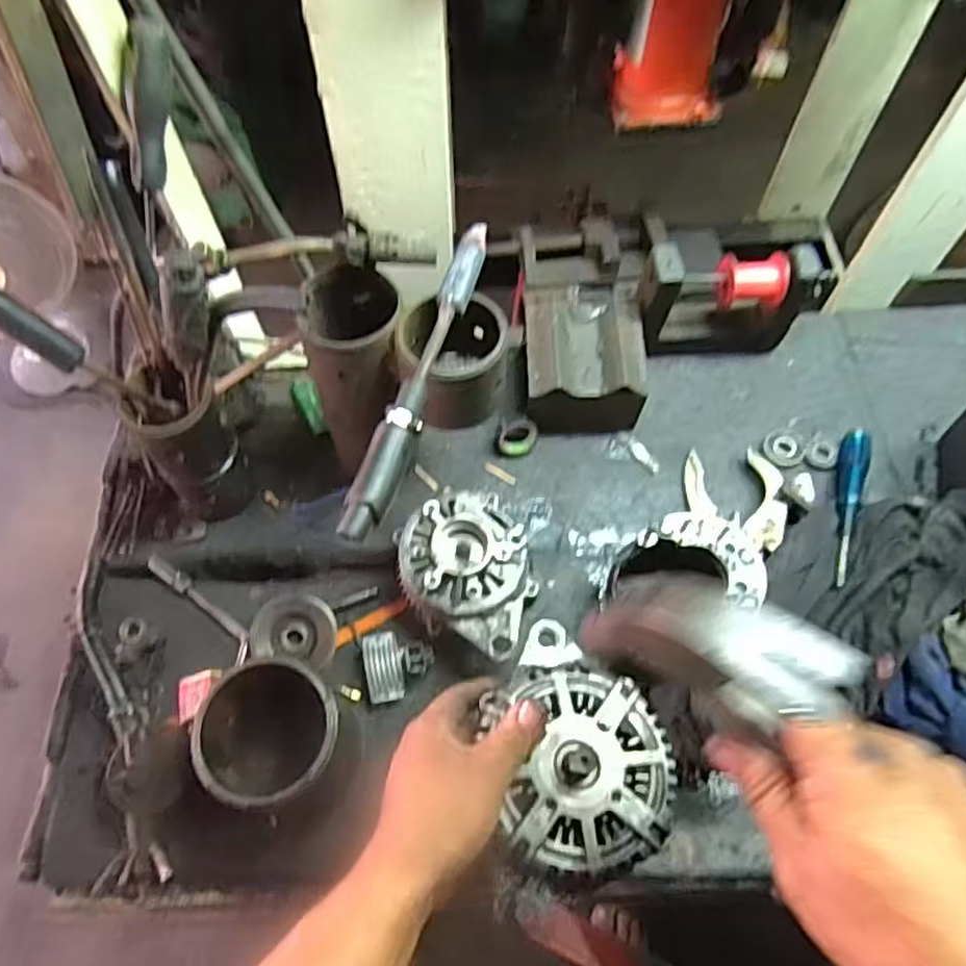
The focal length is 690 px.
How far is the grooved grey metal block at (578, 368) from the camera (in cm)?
74.8
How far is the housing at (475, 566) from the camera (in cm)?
64.4
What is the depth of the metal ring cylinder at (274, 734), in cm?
57.8
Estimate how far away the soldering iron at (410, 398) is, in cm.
51.2
